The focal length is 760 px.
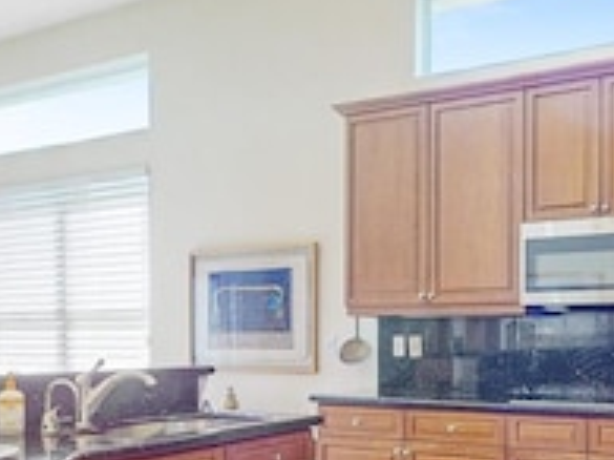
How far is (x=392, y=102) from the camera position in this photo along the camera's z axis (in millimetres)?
3948

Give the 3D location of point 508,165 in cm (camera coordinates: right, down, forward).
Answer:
(96, -30, 352)

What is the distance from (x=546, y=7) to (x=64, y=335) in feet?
12.8

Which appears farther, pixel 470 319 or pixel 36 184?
pixel 36 184

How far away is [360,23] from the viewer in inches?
177

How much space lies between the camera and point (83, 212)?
19.0ft

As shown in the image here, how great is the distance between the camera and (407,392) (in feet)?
12.7

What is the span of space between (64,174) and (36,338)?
46.3 inches

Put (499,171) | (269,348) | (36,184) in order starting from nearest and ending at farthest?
1. (499,171)
2. (269,348)
3. (36,184)

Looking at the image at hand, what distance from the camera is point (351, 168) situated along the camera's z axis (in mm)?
4098

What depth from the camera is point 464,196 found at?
3638mm

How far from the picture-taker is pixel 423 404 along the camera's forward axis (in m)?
3.38

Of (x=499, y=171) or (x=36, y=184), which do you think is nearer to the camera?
(x=499, y=171)

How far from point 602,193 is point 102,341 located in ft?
12.0

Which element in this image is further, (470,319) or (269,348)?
(269,348)

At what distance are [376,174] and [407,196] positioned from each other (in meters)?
0.23

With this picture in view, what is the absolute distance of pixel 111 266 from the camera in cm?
558

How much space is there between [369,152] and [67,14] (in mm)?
2861

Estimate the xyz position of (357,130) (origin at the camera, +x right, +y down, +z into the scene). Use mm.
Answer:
(303, -496, 4107)

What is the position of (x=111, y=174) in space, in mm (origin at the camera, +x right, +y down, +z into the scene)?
(-1221, -323, 5622)

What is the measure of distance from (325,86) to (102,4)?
1909 millimetres

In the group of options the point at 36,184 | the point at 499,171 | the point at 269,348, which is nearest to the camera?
the point at 499,171

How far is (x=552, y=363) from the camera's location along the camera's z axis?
351 centimetres
